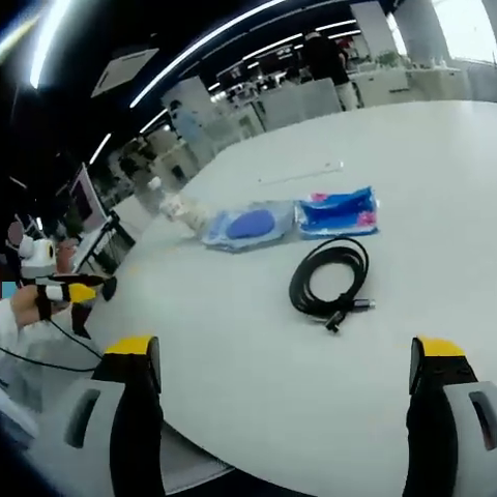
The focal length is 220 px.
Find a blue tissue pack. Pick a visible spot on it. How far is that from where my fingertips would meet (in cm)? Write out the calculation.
Where the fingertips would meet: at (298, 332), depth: about 12.8 cm
Blue tissue pack: at (335, 214), depth: about 35.3 cm
Forward = object depth - fingertip depth = 35.3 - 12.8 = 22.5 cm
Right of the fingertips: about 8.1 cm
Down from the fingertips: about -10.2 cm
Straight-line distance = sqrt(forward^2 + right^2 + down^2) = sqrt(22.5^2 + 8.1^2 + (-10.2)^2) = 26.0 cm
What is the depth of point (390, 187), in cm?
36.3
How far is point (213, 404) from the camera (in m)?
0.209
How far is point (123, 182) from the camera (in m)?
4.284
